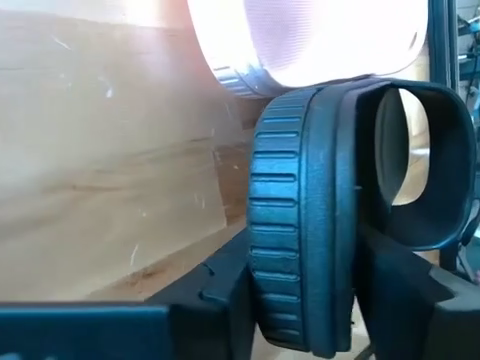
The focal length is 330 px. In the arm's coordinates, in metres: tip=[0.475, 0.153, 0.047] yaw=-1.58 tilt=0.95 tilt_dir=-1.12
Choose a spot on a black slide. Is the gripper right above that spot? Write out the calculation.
Black slide: at (300, 220)
Spot straight below the gripper: (201, 226)
Gap right in the image ≈ -0.027 m (measured in the arm's xy plane; from this camera angle, the point appears right of the landing spot)
Gap up in the image ≈ 0.009 m
Image right, in the arm's axes = (cos(yaw), sin(yaw)) = (cos(-1.58), sin(-1.58)) = (-0.009, -1.000)
Image up, in the arm's axes = (-sin(yaw), cos(yaw)) = (1.000, -0.009)
Move = gap right * image right + gap up * image up = -0.027 * (-0.009, -1.000) + 0.009 * (1.000, -0.009) = (0.009, 0.027) m
Target = tip + move = (0.475, 0.153) + (0.009, 0.027) = (0.484, 0.180) m
Length of the move = sqrt(0.009^2 + 0.027^2) = 0.028 m
Lined up (within 0.02 m)? 0.028 >= 0.02, so no
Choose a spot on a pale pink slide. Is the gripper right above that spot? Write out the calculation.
Pale pink slide: at (310, 41)
Spot straight below the gripper: (201, 226)
Gap right in the image ≈ 0.047 m
Gap up in the image ≈ 0.093 m
Image right, in the arm's axes = (cos(yaw), sin(yaw)) = (cos(-1.58), sin(-1.58)) = (-0.009, -1.000)
Image up, in the arm's axes = (-sin(yaw), cos(yaw)) = (1.000, -0.009)
Move = gap right * image right + gap up * image up = 0.047 * (-0.009, -1.000) + 0.093 * (1.000, -0.009) = (0.093, -0.048) m
Target = tip + move = (0.475, 0.153) + (0.093, -0.048) = (0.568, 0.105) m
Length of the move = sqrt(0.093^2 + (-0.048)^2) = 0.105 m
Lined up (within 0.02 m)? 0.105 >= 0.02, so no
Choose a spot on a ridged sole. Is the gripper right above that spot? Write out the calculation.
Ridged sole: at (265, 301)
Spot straight below the gripper: (201, 226)
Gap right in the image ≈ -0.030 m (measured in the arm's xy plane; from this camera angle, the point appears right of the landing spot)
Gap up in the image ≈ -0.011 m
Image right, in the arm's axes = (cos(yaw), sin(yaw)) = (cos(-1.58), sin(-1.58)) = (-0.009, -1.000)
Image up, in the arm's axes = (-sin(yaw), cos(yaw)) = (1.000, -0.009)
Move = gap right * image right + gap up * image up = -0.030 * (-0.009, -1.000) + (-0.011) * (1.000, -0.009) = (-0.011, 0.030) m
Target = tip + move = (0.475, 0.153) + (-0.011, 0.030) = (0.464, 0.183) m
Length of the move = sqrt((-0.011)^2 + 0.030^2) = 0.032 m
Lined up (within 0.02 m)? 0.032 >= 0.02, so no
